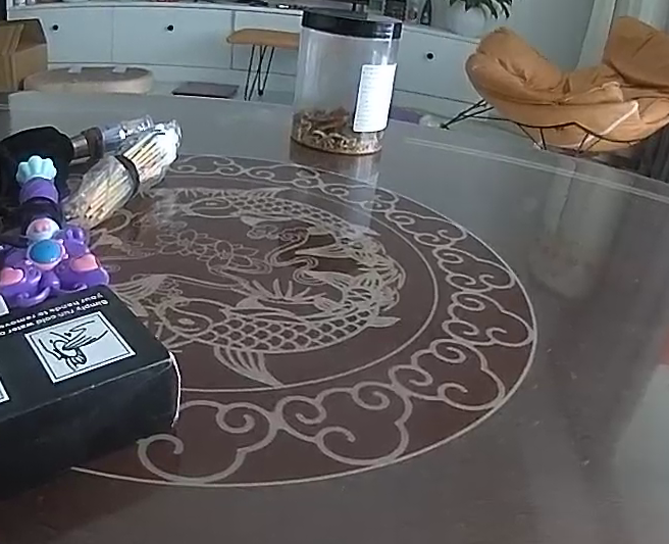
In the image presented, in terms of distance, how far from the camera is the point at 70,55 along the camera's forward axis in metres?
2.817

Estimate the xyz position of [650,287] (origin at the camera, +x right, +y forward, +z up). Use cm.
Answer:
(22.0, 40.1, -0.3)

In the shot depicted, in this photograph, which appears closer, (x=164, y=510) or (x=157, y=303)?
(x=164, y=510)

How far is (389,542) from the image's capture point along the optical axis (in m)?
0.189

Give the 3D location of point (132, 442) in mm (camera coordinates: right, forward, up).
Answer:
(-71, 208, -59)

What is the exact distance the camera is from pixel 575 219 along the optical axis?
0.486 metres

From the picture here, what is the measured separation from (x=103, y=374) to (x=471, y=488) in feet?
0.443

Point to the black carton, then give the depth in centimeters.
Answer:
(26,397), 17.5 centimeters

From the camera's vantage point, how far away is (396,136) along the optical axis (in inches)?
24.06

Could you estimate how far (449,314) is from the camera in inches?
12.60

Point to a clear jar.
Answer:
[347,87]

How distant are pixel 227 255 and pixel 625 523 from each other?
0.787ft

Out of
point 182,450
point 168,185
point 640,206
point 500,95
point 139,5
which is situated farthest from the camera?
point 139,5

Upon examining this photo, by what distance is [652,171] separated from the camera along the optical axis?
2375 millimetres

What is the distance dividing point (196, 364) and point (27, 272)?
9.6cm

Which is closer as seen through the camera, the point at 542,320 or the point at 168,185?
the point at 542,320

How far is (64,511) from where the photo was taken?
0.178 m

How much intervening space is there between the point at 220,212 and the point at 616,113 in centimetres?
170.4

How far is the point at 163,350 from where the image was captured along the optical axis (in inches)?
8.13
